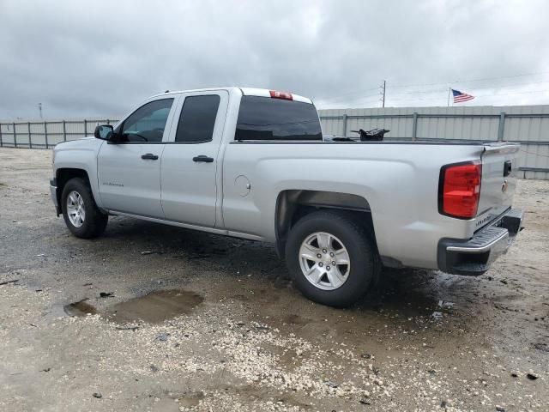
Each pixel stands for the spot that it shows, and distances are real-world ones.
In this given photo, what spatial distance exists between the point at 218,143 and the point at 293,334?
2107 millimetres

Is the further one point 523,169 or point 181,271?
point 523,169

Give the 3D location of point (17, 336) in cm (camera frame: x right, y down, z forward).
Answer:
(-196, 99, 345)

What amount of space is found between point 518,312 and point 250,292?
2.45 m

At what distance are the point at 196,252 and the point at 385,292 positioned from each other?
2.51 m

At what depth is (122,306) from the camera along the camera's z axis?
4066mm

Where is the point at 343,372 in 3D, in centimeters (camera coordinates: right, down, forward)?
(46, 111, 300)

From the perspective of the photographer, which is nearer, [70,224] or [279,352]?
[279,352]

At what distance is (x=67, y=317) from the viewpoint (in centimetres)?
381

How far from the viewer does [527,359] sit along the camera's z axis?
319 cm

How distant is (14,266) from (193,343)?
3010 millimetres

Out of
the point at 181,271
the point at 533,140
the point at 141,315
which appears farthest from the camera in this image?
the point at 533,140

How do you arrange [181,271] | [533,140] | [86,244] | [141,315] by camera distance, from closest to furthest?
[141,315], [181,271], [86,244], [533,140]

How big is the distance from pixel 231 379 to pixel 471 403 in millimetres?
1462

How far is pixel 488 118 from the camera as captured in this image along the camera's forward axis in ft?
55.5

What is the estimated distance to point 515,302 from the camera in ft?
13.9

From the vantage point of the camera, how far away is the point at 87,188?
6.18m

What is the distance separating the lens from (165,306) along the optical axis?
4086 mm

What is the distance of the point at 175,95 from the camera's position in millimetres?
5258

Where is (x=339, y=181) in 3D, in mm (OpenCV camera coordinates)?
(536, -202, 3738)

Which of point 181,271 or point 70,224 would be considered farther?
point 70,224

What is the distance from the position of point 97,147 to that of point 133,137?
0.69 m

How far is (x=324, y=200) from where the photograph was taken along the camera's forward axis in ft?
13.3
